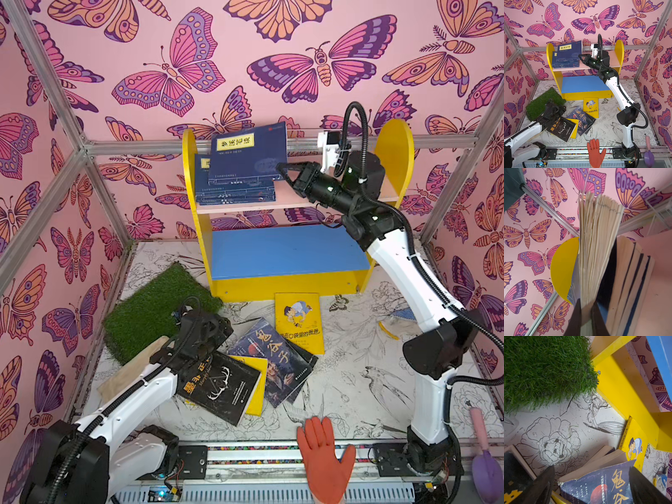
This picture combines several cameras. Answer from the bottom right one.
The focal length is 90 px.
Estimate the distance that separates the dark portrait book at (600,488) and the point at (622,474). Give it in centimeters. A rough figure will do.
5 centimeters
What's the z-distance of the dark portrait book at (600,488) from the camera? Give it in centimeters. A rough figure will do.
18 centimeters
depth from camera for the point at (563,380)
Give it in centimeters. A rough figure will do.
14 centimeters
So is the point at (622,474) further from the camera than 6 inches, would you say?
Yes
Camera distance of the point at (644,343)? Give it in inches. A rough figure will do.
15 inches
